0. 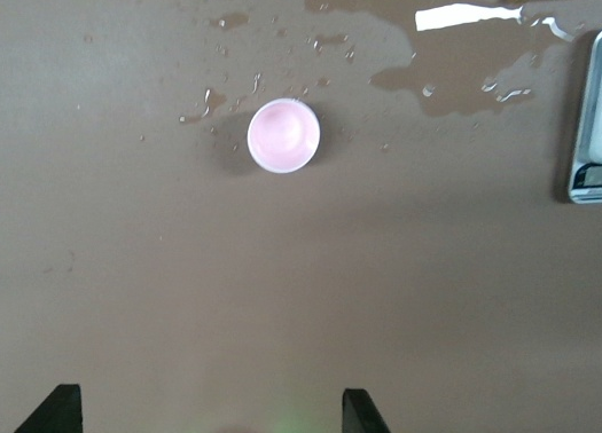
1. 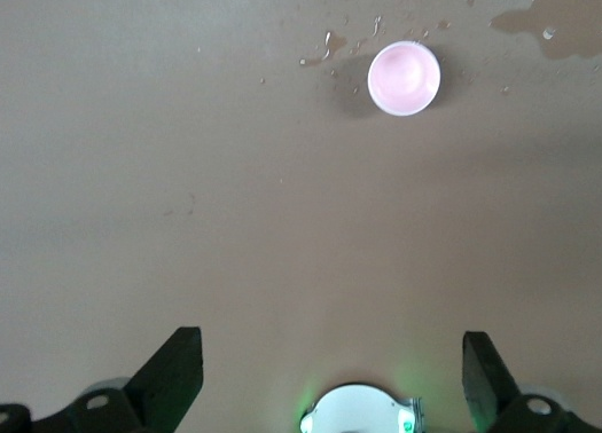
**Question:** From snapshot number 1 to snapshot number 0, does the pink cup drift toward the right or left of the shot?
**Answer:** left

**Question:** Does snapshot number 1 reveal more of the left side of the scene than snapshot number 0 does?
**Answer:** yes

